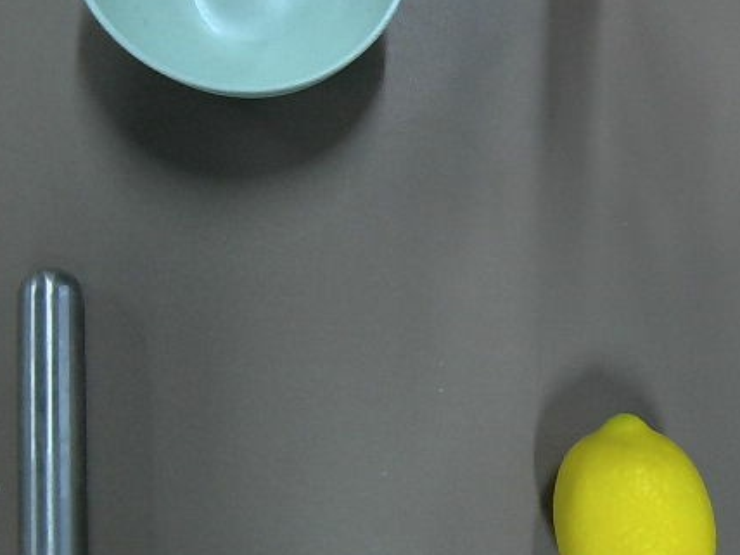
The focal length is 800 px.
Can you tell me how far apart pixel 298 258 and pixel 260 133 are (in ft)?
0.194

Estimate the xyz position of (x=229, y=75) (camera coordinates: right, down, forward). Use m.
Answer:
(-0.060, -0.087, 0.344)

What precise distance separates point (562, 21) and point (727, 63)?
0.086 metres

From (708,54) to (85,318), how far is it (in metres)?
0.319

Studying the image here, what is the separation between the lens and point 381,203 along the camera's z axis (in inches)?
14.42

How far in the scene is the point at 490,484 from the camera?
36.3cm

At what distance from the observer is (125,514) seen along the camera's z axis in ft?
1.147

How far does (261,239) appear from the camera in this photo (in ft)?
1.184

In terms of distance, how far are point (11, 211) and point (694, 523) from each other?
30.9cm

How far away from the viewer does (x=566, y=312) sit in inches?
14.57

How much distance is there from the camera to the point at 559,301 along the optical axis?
37.0 centimetres

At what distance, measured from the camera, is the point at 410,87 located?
0.371 m

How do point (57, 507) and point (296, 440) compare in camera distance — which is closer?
point (57, 507)

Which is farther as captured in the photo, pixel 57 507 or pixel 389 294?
pixel 389 294

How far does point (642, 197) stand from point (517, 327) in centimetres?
8.8

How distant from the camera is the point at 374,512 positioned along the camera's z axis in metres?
0.358

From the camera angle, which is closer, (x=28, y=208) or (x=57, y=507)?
(x=57, y=507)

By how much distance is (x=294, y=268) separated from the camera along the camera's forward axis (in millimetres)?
361

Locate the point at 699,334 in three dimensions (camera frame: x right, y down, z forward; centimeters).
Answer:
(15.8, 2.7, 37.5)

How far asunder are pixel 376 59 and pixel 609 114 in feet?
0.380

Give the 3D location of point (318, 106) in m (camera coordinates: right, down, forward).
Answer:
(-0.023, -0.079, 0.367)
